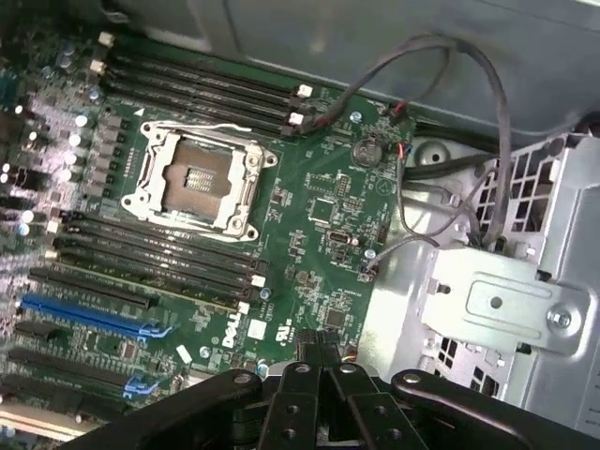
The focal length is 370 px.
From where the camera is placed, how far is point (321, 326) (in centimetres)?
27.2

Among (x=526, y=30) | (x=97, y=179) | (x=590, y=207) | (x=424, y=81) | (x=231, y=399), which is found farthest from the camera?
(x=97, y=179)

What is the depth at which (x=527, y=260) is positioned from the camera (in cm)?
20.0

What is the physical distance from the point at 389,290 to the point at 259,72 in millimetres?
190

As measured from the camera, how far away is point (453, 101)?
249 mm

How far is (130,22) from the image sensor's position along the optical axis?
0.258 metres

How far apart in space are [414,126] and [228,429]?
0.800 ft

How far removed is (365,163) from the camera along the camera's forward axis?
0.872 feet

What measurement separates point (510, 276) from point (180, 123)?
0.235 metres

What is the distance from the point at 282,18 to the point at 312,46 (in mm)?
29

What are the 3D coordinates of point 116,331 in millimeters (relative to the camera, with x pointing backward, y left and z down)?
(-263, 131, 73)

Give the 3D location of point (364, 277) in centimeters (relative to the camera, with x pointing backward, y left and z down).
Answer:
(-27.2, -4.8, 3.6)

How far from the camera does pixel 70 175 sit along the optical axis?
264 millimetres

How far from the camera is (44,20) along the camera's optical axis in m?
0.271

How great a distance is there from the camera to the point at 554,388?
193mm

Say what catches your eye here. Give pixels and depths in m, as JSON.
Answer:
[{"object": "metal bracket", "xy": [506, 300], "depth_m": 0.191}, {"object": "motherboard", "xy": [319, 225], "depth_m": 0.272}, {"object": "empty processor socket", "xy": [197, 179], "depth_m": 0.270}]

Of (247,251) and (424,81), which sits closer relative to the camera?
(424,81)

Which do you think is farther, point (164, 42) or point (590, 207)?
point (164, 42)
